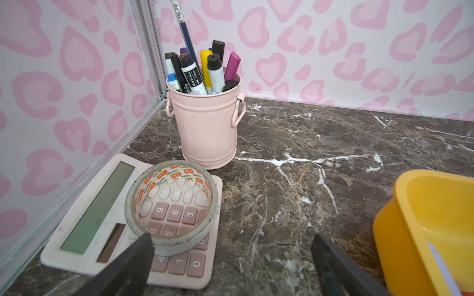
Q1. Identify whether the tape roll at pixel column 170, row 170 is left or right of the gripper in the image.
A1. left

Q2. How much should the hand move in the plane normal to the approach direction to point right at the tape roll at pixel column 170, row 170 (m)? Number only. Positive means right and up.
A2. [-0.074, -0.026]

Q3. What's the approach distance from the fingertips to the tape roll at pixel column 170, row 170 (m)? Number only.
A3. 0.106

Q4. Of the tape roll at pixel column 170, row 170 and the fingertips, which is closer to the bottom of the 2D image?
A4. the fingertips

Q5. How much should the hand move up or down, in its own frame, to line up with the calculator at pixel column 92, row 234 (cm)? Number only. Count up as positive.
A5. -5.4

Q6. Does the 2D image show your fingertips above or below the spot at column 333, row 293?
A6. above

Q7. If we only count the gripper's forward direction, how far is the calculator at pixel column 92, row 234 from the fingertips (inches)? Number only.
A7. 1.7

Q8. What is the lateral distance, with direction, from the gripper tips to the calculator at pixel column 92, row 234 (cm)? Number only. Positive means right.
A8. -13.3

